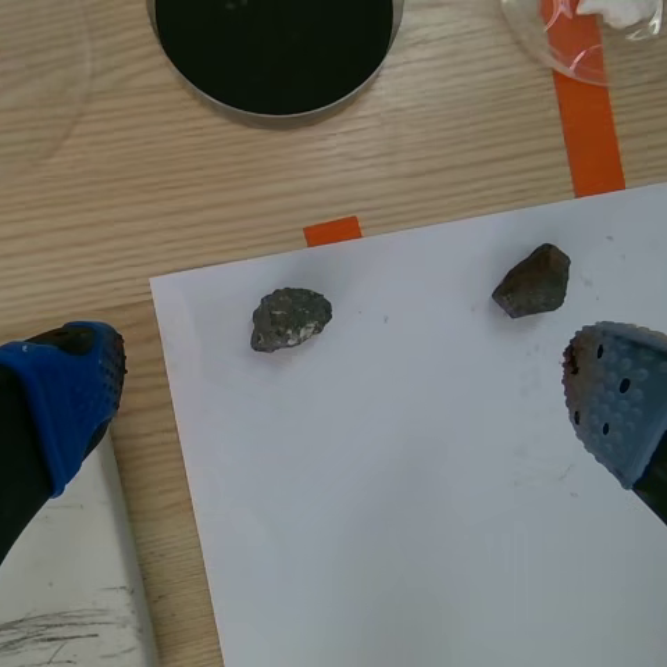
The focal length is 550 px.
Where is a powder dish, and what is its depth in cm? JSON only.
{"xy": [274, 47], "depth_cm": 19.3}
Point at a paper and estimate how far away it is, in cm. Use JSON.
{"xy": [403, 528], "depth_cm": 19.9}
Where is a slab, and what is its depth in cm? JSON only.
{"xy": [85, 612], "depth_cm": 18.1}
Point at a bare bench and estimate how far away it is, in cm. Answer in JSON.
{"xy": [127, 209], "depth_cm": 19.3}
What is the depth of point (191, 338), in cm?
19.4
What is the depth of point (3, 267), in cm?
19.1
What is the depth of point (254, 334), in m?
0.185
